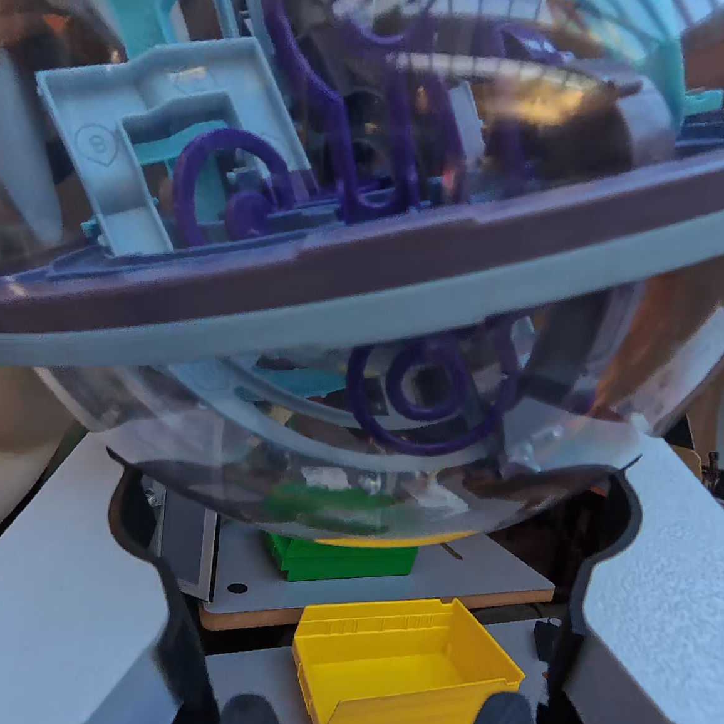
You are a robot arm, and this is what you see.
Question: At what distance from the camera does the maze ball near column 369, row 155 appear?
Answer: It's about 7 centimeters away.

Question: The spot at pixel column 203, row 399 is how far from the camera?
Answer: 7 centimeters.

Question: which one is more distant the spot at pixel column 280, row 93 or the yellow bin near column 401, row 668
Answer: I think the yellow bin near column 401, row 668.

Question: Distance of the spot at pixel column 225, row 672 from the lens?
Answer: It's about 73 centimeters away.

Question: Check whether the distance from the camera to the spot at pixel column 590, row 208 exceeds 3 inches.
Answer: no

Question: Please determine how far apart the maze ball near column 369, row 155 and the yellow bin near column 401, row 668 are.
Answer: Approximately 91 centimeters.

